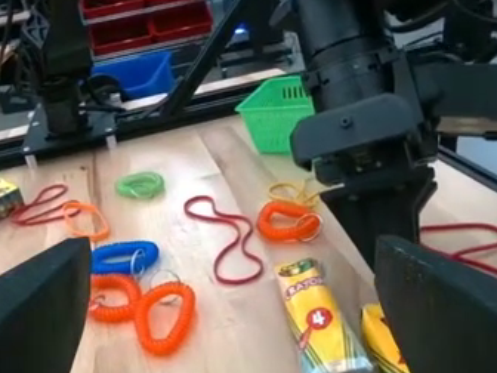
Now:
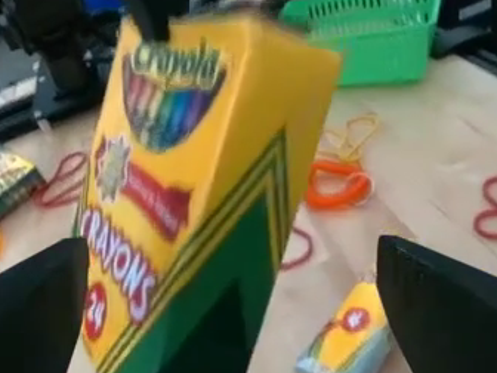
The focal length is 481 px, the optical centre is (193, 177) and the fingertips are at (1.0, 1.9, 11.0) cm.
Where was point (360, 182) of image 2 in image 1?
[310, 220]
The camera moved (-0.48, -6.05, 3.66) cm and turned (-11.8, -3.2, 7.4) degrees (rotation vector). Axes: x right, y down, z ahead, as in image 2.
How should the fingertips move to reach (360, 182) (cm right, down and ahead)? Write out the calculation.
In image 1: (310, 220)
Lens distortion: small
With the camera's turn undone = (310, 220) rotated by (11.8, 3.2, -7.4) degrees = (338, 103)
Disparity in y = 103 − 182 = -79 px
Pixels from centre = 103 − 177 = -74 px
Depth = (focal length × move down − pixels from centre × move ahead) / disparity = (481 × (-6.05) − (-74) × 3.66) / (-79) = (-2910.05 − (-270.84)) / (-79) = -2639.21 / (-79) = 33.4 cm
Right of the camera = (x − centre x) × depth / focal length = (360 − 193) × 33.4 / 481 = 11.6 cm
Down from the camera = (y − centre y) × depth / focal length = (182 − 177) × 33.4 / 481 = 0.3 cm
From the fingertips = (right, down, depth) − fingertips = (11.6, 0.3, 33.4) − (1.0, 1.9, 11.0) = (10.6, -1.6, 22.4) cm
Between the fingers? no
